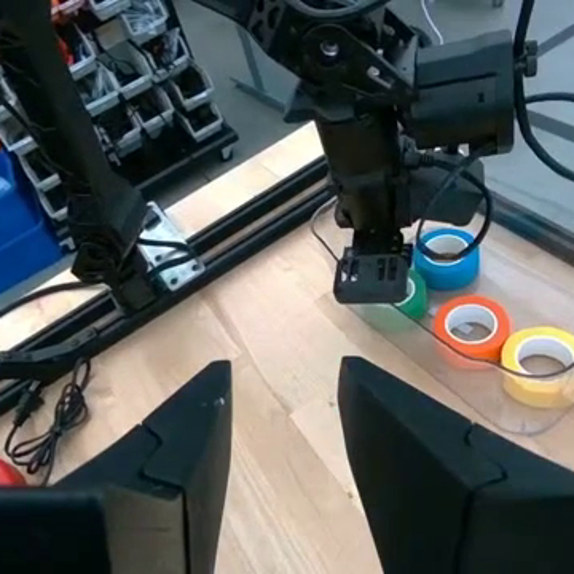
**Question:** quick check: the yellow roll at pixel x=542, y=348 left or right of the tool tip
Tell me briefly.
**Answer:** Right, that's it.

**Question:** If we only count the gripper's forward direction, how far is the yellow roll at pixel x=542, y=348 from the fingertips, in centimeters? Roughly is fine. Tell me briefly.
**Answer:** Roughly 28 centimeters.

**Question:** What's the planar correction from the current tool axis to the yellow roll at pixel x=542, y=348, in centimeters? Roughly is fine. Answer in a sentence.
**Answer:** The gripper should go 24 centimeters to the right and 14 centimeters down.

